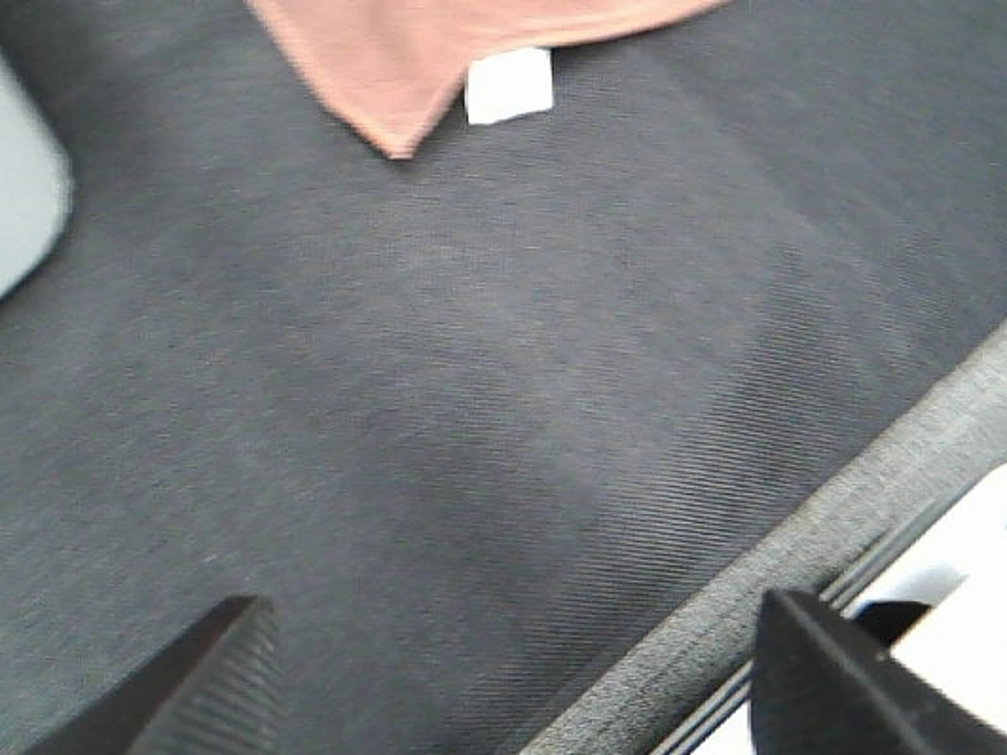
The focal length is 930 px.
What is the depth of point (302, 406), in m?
0.333
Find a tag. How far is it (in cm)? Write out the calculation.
Pixel: (511, 86)
Edges: (465, 96), (550, 76)
Size in pixels = √((550 - 465)² + (96 - 76)²) = 87 px
True size ≈ 3.5 cm
Distance from the camera = focal length × true size / size in pixels = 930 × 3.5 / 87 = 37.4 cm
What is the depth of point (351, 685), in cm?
30.7
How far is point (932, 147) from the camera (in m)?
0.373
